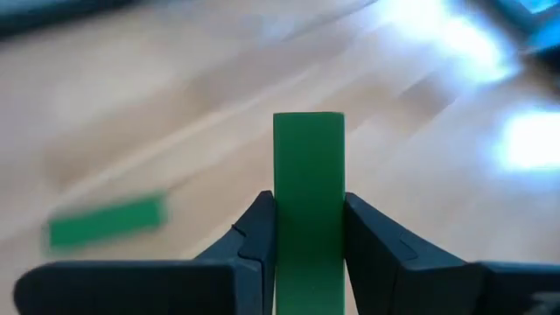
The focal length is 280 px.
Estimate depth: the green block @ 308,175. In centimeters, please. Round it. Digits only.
10
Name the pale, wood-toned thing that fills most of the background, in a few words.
A blurry wooden surface
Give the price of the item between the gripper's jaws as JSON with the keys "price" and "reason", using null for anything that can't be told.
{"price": null, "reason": "The price can't be told from the photo."}
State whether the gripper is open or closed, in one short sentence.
The gripper is closed around an object, with its jaws not fully together.
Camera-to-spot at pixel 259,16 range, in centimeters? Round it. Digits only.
34
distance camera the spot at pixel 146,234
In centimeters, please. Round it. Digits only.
22
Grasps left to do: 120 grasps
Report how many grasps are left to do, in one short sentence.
There are 120 grasps left to do.
